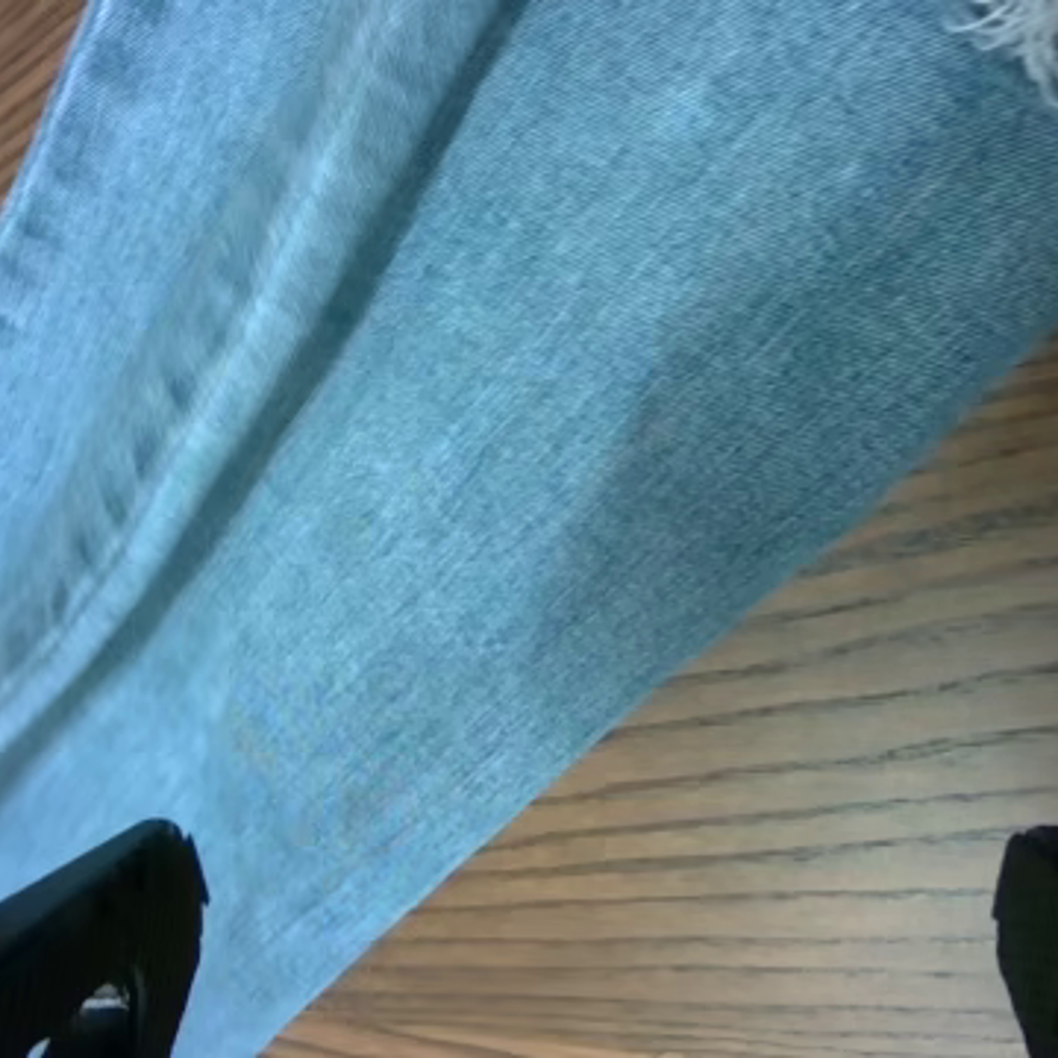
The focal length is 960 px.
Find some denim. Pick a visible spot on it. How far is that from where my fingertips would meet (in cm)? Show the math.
Where the fingertips would meet: at (594, 875), depth ~ 9.5 cm
Denim: at (498, 298), depth ~ 16.7 cm
Ahead = object depth - fingertip depth = 16.7 - 9.5 = 7.2 cm
Right of the fingertips ~ -1.7 cm
Down from the fingertips ~ -7.4 cm
Straight-line distance = sqrt(ahead**2 + right**2 + down**2) = sqrt(7.2**2 + (-1.7)**2 + (-7.4)**2) = 10.5 cm
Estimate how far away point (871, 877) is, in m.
0.18
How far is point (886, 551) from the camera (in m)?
0.15
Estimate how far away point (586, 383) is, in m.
0.17
